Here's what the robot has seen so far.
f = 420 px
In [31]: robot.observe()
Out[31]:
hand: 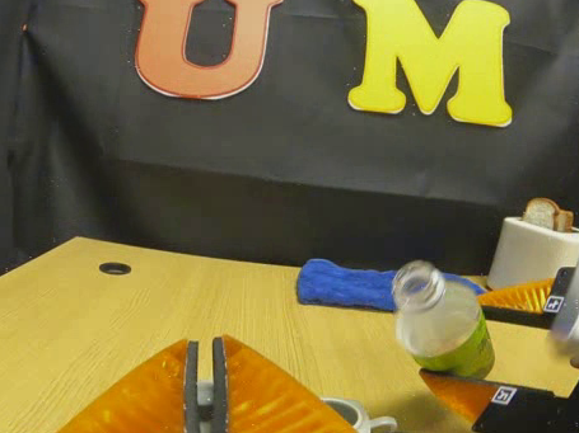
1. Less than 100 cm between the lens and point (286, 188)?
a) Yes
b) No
a) Yes
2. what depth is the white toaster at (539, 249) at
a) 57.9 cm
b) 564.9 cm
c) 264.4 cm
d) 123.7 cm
a) 57.9 cm
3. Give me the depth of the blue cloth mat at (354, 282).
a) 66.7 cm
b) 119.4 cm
a) 66.7 cm
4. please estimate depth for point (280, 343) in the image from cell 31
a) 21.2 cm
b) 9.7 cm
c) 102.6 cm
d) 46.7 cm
d) 46.7 cm
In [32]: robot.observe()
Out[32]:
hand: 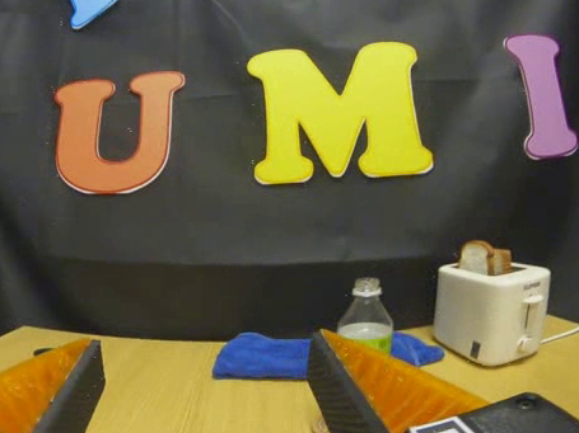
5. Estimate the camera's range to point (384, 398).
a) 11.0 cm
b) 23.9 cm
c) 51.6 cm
a) 11.0 cm
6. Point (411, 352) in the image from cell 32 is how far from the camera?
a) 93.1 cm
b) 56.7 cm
b) 56.7 cm
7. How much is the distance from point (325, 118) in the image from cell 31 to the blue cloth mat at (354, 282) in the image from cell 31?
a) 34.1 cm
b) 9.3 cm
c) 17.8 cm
a) 34.1 cm
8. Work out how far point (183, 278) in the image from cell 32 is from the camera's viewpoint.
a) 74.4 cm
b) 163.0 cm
a) 74.4 cm
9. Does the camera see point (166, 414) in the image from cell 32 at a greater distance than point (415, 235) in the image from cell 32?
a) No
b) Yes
a) No
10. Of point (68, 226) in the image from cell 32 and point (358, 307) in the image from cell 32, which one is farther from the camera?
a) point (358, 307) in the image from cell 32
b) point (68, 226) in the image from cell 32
b) point (68, 226) in the image from cell 32
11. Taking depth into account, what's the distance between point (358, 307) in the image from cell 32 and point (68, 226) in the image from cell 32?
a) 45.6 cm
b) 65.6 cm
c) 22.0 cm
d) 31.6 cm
b) 65.6 cm
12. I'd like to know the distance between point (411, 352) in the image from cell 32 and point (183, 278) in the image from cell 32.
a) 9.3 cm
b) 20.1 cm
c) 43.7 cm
c) 43.7 cm
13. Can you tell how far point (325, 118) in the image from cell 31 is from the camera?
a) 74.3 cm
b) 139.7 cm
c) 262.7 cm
a) 74.3 cm
